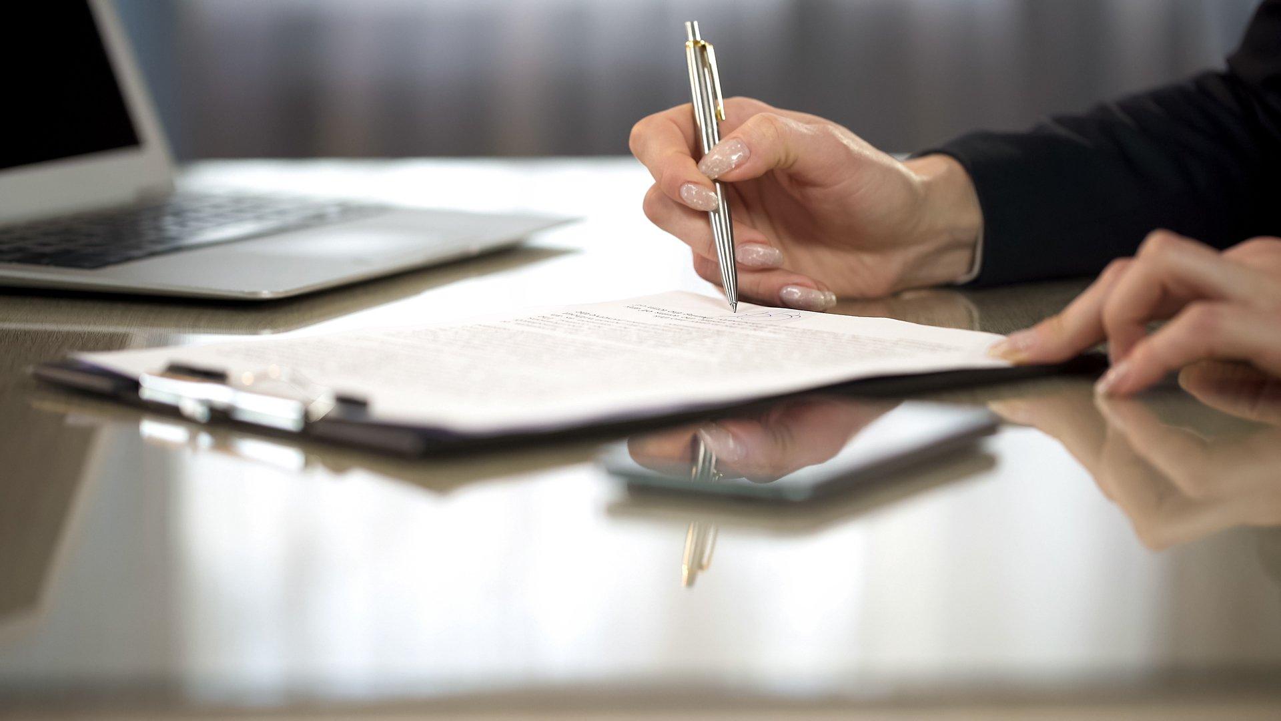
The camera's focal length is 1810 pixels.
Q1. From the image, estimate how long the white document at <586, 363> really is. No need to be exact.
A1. approximately 13 inches

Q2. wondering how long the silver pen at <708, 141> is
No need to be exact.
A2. approximately 5 inches

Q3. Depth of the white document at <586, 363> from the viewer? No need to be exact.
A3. approximately 25 inches

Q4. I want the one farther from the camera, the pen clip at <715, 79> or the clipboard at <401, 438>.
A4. the pen clip

